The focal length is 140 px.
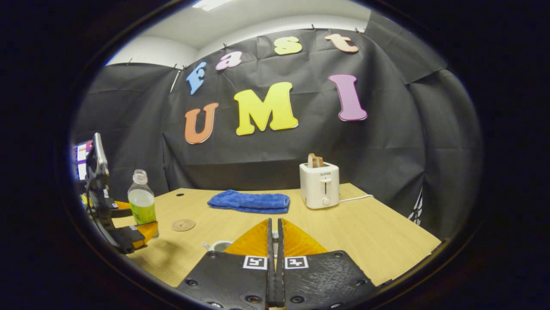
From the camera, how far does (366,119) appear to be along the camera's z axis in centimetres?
55.5

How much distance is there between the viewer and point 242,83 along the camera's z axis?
2.492ft

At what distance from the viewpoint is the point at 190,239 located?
0.26 meters

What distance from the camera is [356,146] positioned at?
598 millimetres

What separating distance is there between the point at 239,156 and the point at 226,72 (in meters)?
0.75

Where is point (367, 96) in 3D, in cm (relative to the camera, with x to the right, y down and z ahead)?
(46.3, -36.3, 52.7)

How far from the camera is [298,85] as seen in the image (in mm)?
667

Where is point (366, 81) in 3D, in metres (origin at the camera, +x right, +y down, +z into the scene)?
(0.485, -0.471, 0.512)

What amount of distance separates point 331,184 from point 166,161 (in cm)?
115.5

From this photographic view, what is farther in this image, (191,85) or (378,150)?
(191,85)

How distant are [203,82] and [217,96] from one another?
0.956 feet

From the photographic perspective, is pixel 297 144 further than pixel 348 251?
Yes

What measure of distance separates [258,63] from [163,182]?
124.6 cm

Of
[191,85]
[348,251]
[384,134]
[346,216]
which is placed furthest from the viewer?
[191,85]

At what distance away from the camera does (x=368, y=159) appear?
1.926 ft

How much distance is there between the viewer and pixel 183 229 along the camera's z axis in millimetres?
297

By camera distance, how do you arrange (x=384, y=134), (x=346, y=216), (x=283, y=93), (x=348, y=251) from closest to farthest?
(x=348, y=251) < (x=346, y=216) < (x=384, y=134) < (x=283, y=93)

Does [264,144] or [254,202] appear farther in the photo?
[264,144]

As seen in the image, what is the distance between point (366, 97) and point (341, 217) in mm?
644

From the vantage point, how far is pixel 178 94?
902 millimetres

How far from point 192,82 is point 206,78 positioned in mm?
184

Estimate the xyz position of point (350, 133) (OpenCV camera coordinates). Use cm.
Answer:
(35.9, -13.9, 59.4)

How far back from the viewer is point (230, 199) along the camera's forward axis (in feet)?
1.71
